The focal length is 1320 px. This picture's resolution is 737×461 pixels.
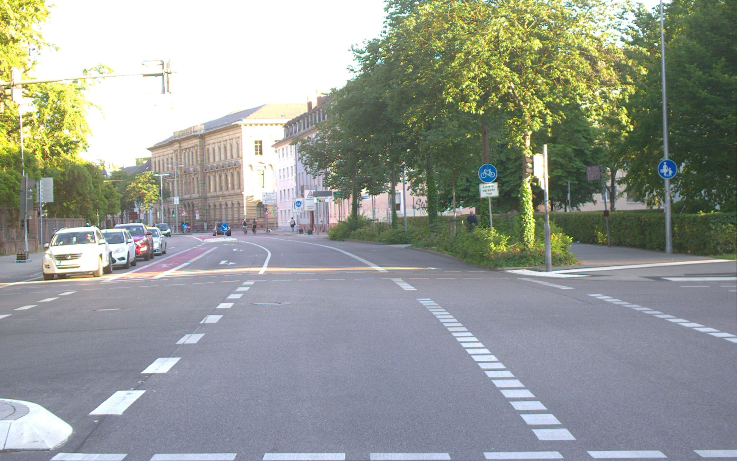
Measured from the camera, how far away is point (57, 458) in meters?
8.44

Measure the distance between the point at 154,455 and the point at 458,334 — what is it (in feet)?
28.2

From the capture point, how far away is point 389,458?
8375 mm

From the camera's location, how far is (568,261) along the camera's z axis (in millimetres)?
36802

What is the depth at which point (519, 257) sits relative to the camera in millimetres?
37094

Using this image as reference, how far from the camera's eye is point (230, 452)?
873cm

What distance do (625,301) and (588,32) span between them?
1530cm

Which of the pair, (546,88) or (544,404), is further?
(546,88)

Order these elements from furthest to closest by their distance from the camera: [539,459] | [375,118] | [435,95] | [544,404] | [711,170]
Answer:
[375,118] > [711,170] > [435,95] > [544,404] > [539,459]

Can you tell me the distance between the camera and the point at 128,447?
8.86 metres

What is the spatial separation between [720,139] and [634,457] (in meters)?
33.8

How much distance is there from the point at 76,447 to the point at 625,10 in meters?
29.1

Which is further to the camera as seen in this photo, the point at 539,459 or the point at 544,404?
the point at 544,404

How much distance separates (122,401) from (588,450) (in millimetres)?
4272

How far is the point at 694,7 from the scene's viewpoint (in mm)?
47279

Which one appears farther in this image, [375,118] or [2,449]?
[375,118]

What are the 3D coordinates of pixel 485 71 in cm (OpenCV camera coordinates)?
(322, -412, 3528)

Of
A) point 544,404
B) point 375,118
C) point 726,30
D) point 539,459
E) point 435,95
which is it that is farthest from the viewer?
point 375,118

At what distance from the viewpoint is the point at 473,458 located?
839 centimetres

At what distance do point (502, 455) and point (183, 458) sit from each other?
6.71ft

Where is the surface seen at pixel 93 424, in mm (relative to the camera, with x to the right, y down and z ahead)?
(-2031, 1471, 9799)

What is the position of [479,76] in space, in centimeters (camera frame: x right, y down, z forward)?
(298, -389, 3448)

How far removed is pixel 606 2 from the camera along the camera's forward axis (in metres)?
35.1
